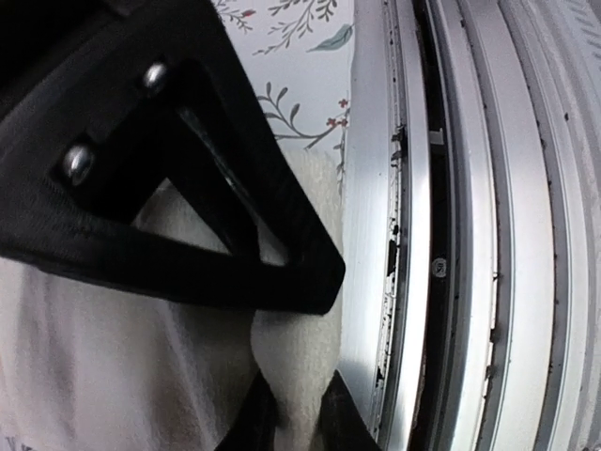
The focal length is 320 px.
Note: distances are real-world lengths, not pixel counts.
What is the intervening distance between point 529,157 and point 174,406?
0.569 ft

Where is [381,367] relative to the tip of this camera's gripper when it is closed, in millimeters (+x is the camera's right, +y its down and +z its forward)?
(34, 9, 26)

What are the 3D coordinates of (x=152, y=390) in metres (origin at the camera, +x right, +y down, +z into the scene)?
(-0.055, 0.064, 0.101)

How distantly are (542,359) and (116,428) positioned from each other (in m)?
0.17

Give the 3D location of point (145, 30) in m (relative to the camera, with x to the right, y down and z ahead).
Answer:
(-0.026, -0.033, 0.044)

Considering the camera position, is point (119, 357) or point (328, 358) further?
point (119, 357)

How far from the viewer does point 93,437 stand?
10.0 cm

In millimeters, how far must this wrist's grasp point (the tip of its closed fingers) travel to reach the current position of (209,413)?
34

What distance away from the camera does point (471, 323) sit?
100 mm

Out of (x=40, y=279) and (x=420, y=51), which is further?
(x=420, y=51)

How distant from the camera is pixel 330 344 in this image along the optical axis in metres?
0.08

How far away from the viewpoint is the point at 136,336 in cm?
10.8

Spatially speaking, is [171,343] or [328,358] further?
[171,343]

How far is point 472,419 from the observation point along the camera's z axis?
9.0 centimetres

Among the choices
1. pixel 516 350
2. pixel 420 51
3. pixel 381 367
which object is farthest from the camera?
pixel 420 51

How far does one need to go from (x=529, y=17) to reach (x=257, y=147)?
0.619 feet

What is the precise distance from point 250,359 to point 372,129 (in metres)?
0.10

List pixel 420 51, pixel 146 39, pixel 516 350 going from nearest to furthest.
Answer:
pixel 146 39, pixel 516 350, pixel 420 51

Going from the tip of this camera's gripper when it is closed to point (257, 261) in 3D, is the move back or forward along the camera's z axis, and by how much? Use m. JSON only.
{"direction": "back", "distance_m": 0.030}

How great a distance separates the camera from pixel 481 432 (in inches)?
3.50

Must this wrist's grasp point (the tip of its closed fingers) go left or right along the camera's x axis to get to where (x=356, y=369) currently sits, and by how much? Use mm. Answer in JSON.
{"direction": "right", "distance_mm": 22}

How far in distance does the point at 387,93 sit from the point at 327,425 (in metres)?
0.14

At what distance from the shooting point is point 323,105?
12.9 cm

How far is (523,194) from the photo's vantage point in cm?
10.7

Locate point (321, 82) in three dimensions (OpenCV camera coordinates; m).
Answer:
(0.011, -0.061, 0.133)

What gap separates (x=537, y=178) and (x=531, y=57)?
7.2 cm

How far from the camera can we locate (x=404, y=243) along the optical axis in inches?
5.04
